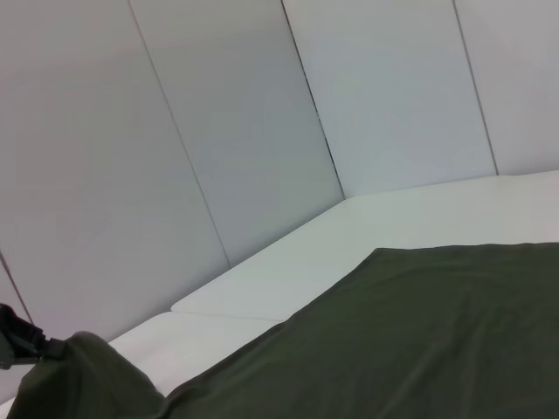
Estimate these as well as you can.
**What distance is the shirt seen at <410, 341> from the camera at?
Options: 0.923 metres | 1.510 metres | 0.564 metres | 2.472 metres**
0.564 metres

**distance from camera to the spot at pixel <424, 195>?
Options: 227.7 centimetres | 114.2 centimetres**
114.2 centimetres

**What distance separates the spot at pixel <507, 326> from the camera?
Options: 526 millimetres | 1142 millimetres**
526 millimetres

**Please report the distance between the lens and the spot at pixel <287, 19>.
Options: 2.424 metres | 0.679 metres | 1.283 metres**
1.283 metres

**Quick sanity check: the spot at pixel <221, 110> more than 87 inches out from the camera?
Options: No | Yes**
No

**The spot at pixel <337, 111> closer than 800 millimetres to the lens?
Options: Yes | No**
No

